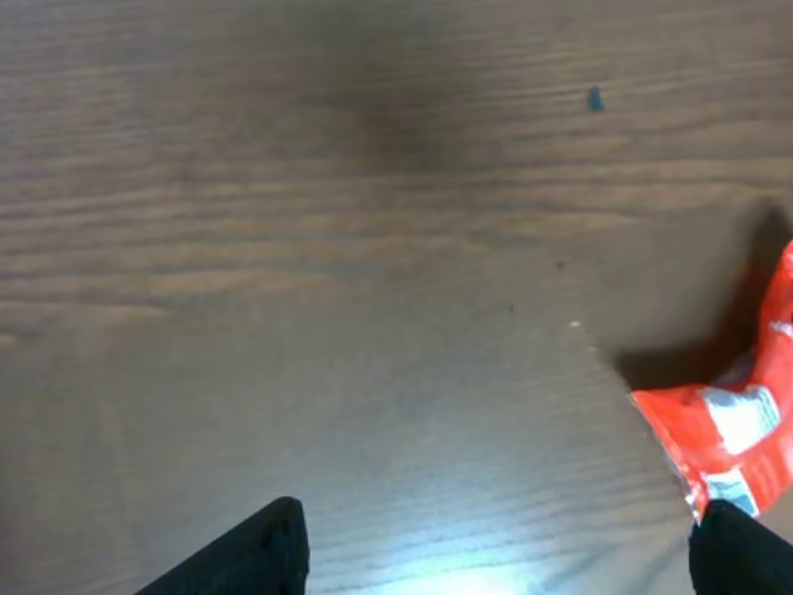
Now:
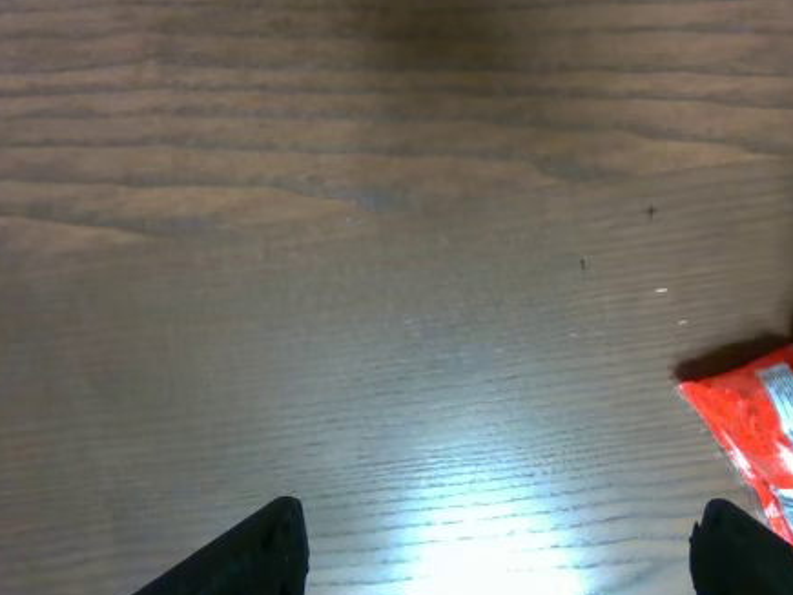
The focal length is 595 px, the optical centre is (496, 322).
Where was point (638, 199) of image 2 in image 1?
[549, 257]
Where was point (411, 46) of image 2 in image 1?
[369, 159]
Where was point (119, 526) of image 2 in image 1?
[143, 553]
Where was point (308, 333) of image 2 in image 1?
[300, 377]
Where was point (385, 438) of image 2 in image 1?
[365, 459]
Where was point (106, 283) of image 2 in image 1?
[138, 349]
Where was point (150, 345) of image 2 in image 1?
[172, 396]
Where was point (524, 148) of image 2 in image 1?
[458, 226]
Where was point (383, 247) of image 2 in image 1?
[356, 306]
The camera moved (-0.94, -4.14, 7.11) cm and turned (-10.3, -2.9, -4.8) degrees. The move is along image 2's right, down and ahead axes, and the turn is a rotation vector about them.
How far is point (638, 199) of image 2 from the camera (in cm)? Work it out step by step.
In image 1: (549, 257)
Lens distortion: small
Corrected for the turn = (549, 257) rotated by (10.3, 2.9, 4.8) degrees = (592, 151)
Shift in y = 151 - 199 = -48 px
Pixels from centre = 151 - 322 = -171 px
Depth = (focal length * move down - pixels from centre * move ahead) / shift = (595 * (-4.14) - (-171) * 7.11) / (-48) = (-2463.3 - (-1215.81)) / (-48) = -1247.49 / (-48) = 26.0 cm
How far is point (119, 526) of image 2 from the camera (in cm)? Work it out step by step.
In image 1: (143, 553)
Lens distortion: small
Corrected for the turn = (143, 553) rotated by (10.3, 2.9, 4.8) degrees = (185, 406)
Shift in y = 406 - 526 = -120 px
Pixels from centre = 406 - 322 = 84 px
Depth = (focal length * move down - pixels from centre * move ahead) / shift = (595 * (-4.14) - 84 * 7.11) / (-120) = (-2463.3 - 597.24) / (-120) = -3060.54 / (-120) = 25.5 cm
